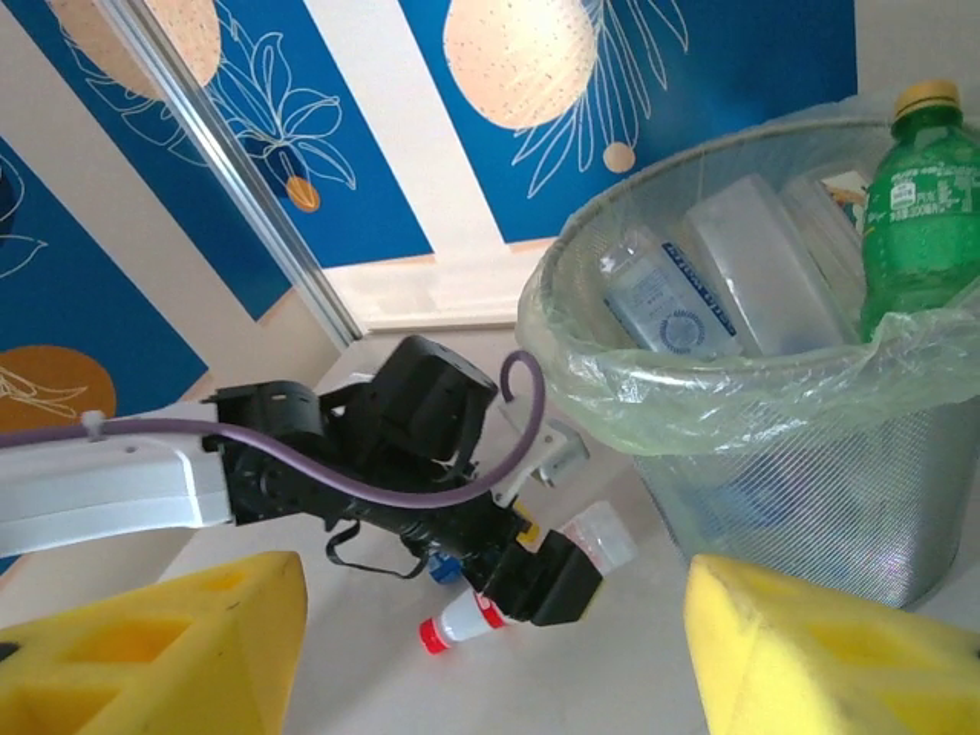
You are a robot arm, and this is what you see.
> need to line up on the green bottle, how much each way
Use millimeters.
Right by 216 mm and up by 15 mm.
